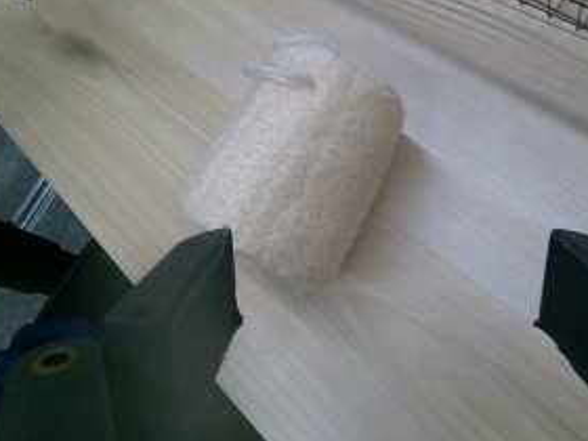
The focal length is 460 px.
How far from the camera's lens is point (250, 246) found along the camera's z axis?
0.151 metres

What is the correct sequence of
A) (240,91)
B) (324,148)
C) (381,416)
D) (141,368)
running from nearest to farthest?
(141,368) → (324,148) → (381,416) → (240,91)

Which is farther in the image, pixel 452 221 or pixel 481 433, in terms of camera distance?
pixel 452 221

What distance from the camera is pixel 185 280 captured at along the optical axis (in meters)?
0.080

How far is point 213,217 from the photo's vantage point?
154 mm

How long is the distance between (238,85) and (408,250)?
0.429 feet

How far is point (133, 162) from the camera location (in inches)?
10.74

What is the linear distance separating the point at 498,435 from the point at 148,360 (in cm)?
14.1

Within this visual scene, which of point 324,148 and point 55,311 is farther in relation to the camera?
point 55,311

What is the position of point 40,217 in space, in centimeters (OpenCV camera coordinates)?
(-61.8, -0.7, 120.4)

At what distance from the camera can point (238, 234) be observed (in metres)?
0.151

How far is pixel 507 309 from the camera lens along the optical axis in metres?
0.164

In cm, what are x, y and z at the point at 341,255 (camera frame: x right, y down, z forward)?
(1.8, 1.3, 16.9)

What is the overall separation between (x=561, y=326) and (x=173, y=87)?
24.2 cm

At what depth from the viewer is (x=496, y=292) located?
167mm

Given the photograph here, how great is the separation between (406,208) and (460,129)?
0.135 ft

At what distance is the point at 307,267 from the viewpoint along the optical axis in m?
0.158

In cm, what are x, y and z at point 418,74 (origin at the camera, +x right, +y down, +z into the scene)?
(5.7, -6.6, 20.3)

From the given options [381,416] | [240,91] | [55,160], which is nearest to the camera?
[381,416]

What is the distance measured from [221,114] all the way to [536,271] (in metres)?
0.174

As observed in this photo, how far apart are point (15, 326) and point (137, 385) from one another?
143.6cm

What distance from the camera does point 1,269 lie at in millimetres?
493

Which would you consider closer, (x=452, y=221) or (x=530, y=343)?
(x=530, y=343)
